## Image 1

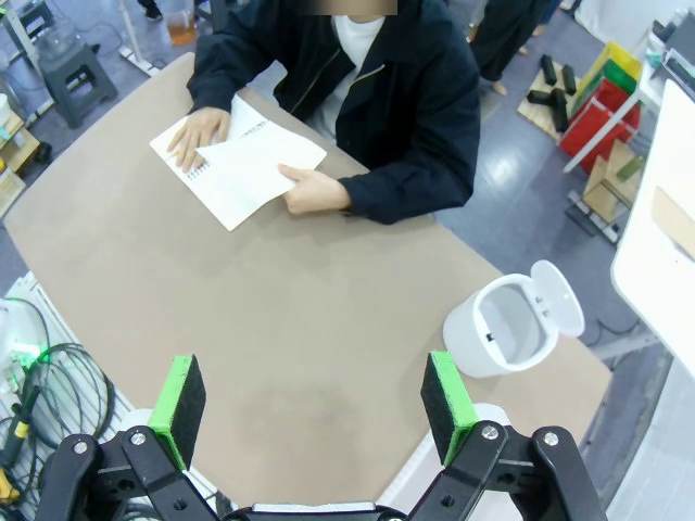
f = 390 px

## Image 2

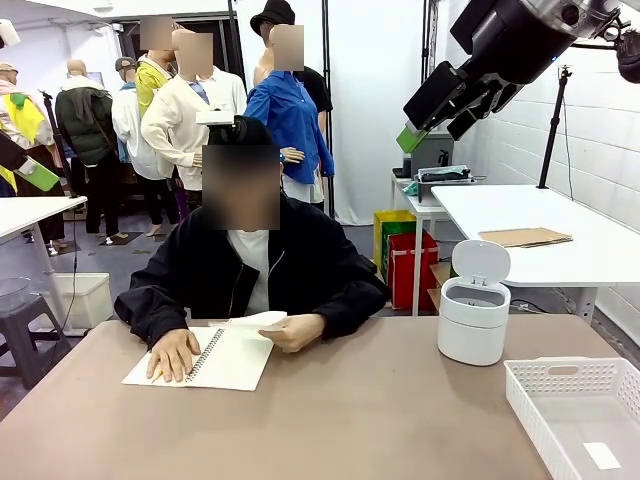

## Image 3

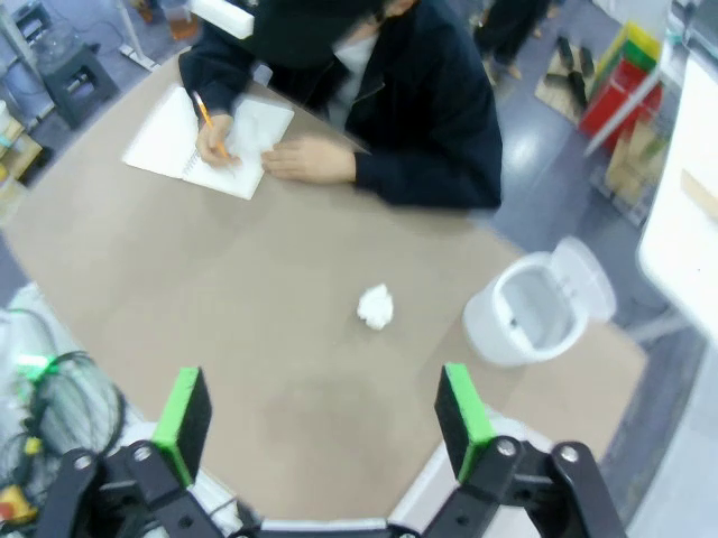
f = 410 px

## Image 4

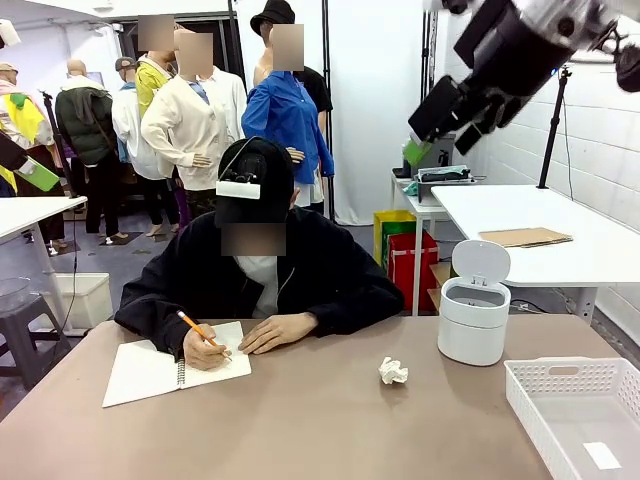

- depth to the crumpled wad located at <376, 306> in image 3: 60.1 cm
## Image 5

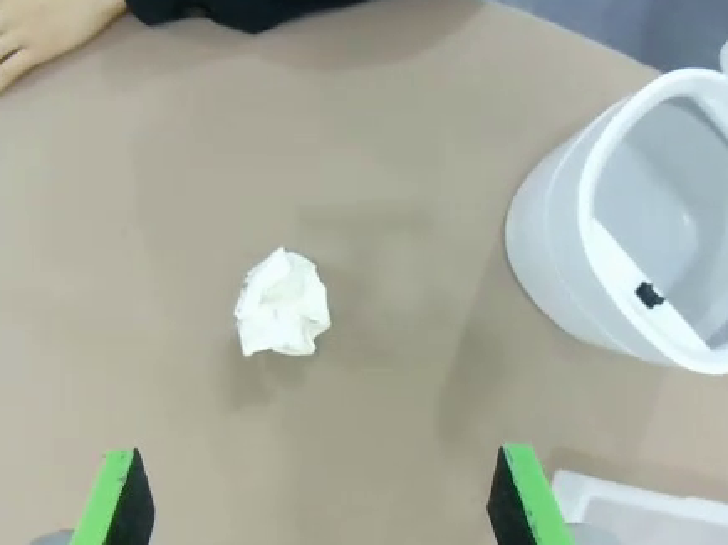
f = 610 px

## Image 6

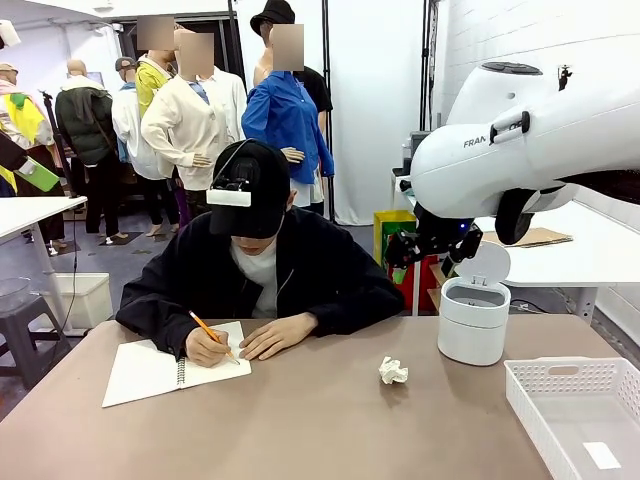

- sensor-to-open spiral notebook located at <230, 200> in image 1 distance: 68.5 cm
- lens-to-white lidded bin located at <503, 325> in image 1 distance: 64.0 cm
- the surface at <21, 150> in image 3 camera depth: 143.7 cm
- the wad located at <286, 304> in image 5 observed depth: 34.7 cm
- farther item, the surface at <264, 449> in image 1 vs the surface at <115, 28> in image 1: the surface at <115, 28> in image 1
